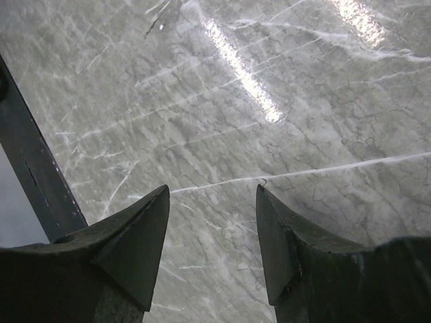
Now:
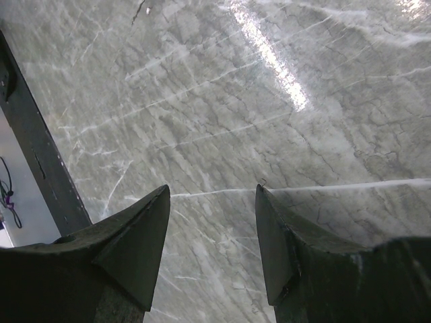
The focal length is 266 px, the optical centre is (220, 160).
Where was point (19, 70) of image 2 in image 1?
[12, 79]
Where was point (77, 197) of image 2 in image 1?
[73, 202]
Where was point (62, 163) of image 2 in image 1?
[58, 169]
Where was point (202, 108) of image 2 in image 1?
[211, 110]
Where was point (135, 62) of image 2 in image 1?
[146, 71]
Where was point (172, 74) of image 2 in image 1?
[183, 81]
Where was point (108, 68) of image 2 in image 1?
[116, 76]
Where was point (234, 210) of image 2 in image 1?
[240, 198]
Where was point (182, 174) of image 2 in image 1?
[190, 169]
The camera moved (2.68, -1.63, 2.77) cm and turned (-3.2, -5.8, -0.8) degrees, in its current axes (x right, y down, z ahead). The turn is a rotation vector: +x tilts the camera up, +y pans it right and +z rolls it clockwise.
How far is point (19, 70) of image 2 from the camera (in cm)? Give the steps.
In image 1: (12, 79)
Lens distortion: small
Corrected for the turn = (12, 79) rotated by (3.2, 5.8, 0.8) degrees = (50, 66)
Disparity in x = 50 - 19 = 31 px
Pixels from centre = 50 - 220 = -170 px
Depth = (focal length × move right - pixels from centre × move ahead) / disparity = (266 × 2.68 - (-170) × 2.77) / 31 = (712.88 - (-470.9)) / 31 = 1183.78 / 31 = 38.2 cm
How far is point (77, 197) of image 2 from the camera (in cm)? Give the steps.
In image 1: (73, 202)
Lens distortion: small
Corrected for the turn = (73, 202) rotated by (3.2, 5.8, 0.8) degrees = (107, 183)
Disparity in x = 107 - 77 = 30 px
Pixels from centre = 107 - 220 = -113 px
Depth = (focal length × move right - pixels from centre × move ahead) / disparity = (266 × 2.68 - (-113) × 2.77) / 30 = (712.88 - (-313.01)) / 30 = 1025.89 / 30 = 34.2 cm
